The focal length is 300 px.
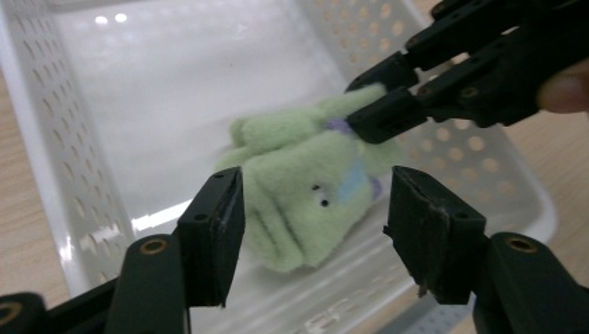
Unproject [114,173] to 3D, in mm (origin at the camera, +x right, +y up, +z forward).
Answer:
(-111, -4, 185)

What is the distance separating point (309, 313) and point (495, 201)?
0.132m

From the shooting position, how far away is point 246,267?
18.6 cm

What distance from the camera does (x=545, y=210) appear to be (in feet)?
0.511

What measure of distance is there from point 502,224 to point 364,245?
8.4cm

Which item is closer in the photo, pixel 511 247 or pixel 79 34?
pixel 511 247

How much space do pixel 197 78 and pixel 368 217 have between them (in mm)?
163

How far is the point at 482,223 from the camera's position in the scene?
0.223 ft

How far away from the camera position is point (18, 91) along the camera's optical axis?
11.1 centimetres

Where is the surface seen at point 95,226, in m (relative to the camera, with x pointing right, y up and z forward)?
(-0.083, -0.024, 0.124)

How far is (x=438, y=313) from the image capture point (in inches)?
8.23

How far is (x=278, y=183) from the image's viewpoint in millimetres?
154

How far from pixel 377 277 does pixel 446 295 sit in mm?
132

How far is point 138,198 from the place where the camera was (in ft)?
0.601

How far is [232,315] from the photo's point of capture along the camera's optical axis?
175 mm

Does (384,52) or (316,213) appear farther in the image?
(384,52)

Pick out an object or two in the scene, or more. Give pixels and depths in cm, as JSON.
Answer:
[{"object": "perforated wall", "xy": [65, 139], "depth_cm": 13.3}]

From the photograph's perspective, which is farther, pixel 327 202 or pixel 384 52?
pixel 384 52
